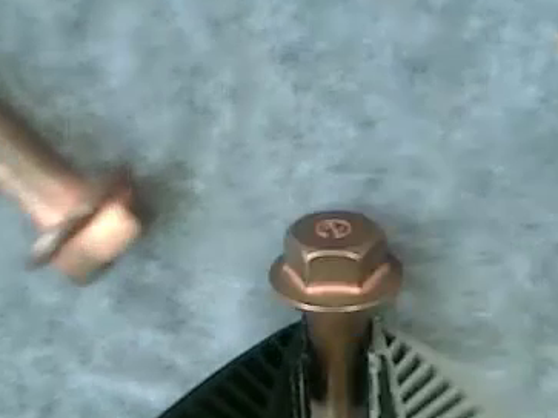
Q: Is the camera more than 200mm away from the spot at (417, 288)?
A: no
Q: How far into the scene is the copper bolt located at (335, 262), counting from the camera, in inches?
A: 4in.
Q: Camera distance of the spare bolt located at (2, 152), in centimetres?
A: I'd say 11cm.
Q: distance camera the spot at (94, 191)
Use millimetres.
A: Somewhere near 105mm.
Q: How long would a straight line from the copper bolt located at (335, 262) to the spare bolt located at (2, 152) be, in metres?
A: Close to 0.05m.
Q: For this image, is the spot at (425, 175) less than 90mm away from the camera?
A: no
